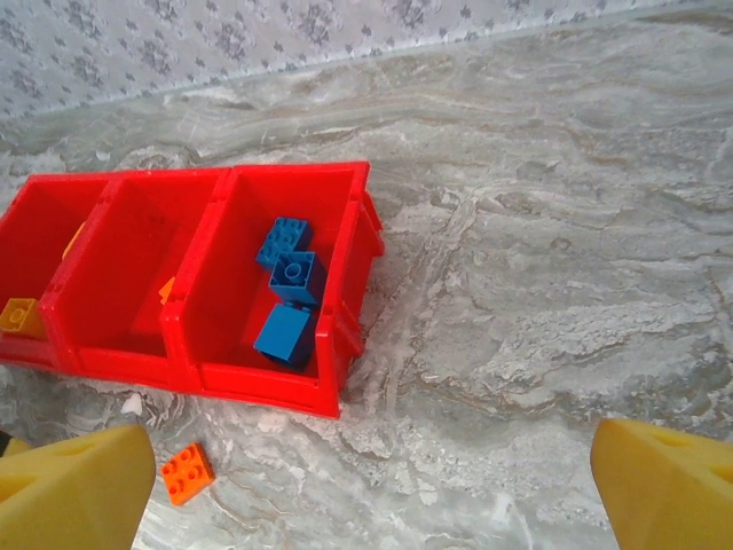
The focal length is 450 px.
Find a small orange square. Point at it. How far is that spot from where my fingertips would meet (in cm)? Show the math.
Where the fingertips would meet: at (373, 444), depth ≈ 9.3 cm
Small orange square: at (187, 472), depth ≈ 32.4 cm
Ahead = object depth − fingertip depth = 32.4 − 9.3 = 23.1 cm
Right of the fingertips ≈ -13.3 cm
Down from the fingertips ≈ 10.9 cm
Total distance = √(ahead² + right² + down²) = √(23.1² + (-13.3)² + 10.9²) = 28.8 cm
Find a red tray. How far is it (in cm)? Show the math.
Pixel: (214, 314)
Edges: (191, 170), (191, 392)
Apparent span = 392 − 170 = 222 px
Physical span ≈ 18.5 cm
Distance = focal length × physical span / apparent span = 450 × 18.5 / 222 = 37.5 cm
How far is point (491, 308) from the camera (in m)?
0.34
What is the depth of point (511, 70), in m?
0.45
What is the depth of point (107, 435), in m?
0.08
